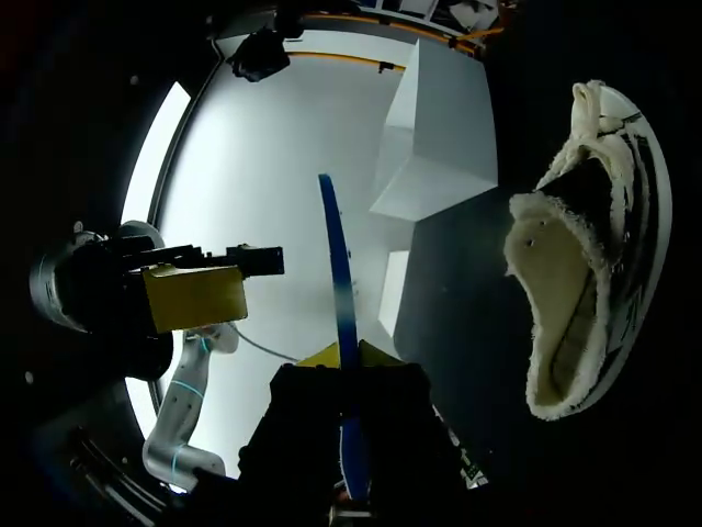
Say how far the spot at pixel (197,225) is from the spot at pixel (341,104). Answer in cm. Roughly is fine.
137 cm or so.
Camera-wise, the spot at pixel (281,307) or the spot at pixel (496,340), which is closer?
That would be the spot at pixel (496,340).
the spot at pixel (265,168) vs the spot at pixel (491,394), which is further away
The more distant is the spot at pixel (265,168).
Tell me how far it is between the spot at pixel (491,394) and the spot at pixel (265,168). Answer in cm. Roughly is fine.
166 cm
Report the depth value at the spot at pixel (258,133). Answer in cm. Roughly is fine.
Looks like 143 cm.
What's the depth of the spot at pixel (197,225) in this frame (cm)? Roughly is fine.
About 141 cm.
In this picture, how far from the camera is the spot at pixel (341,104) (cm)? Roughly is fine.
Estimated at 143 cm.
